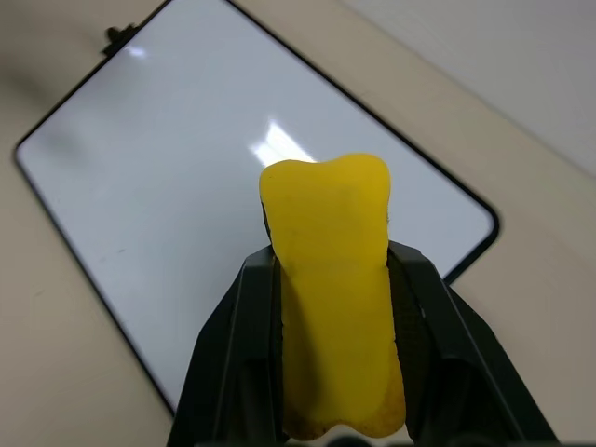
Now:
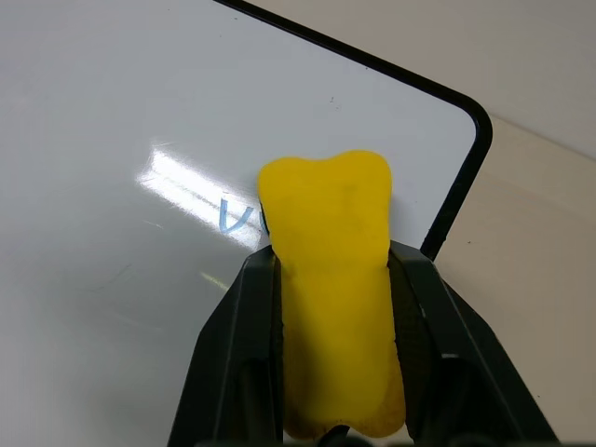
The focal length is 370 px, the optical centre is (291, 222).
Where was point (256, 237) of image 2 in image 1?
hidden
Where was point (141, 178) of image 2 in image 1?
hidden
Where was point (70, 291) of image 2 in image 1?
[238, 237]
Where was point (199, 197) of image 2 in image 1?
hidden
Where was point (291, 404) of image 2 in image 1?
on the gripper
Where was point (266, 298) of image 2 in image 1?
on the gripper
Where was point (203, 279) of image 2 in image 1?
hidden
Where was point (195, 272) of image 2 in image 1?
hidden
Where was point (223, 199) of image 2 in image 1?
hidden
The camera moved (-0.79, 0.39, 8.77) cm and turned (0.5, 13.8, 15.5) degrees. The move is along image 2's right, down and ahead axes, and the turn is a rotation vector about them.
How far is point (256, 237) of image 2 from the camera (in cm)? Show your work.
Same point in image 1: hidden, so can't triangulate
Estimated depth ≈ 11.7 cm
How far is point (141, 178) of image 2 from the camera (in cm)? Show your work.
Same point in image 1: hidden, so can't triangulate
Estimated depth ≈ 11.9 cm
